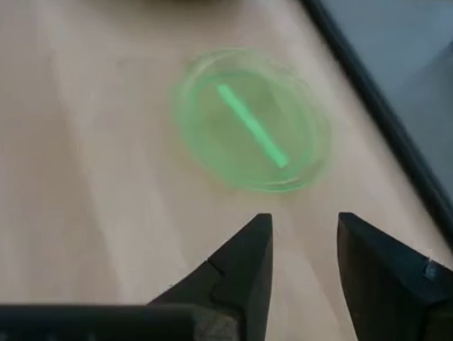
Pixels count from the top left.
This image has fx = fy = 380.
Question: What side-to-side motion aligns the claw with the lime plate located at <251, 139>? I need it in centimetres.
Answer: left 2.5 cm

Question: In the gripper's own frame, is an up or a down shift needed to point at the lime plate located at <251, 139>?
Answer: down

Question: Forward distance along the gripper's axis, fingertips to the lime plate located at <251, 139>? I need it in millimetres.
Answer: 232 mm

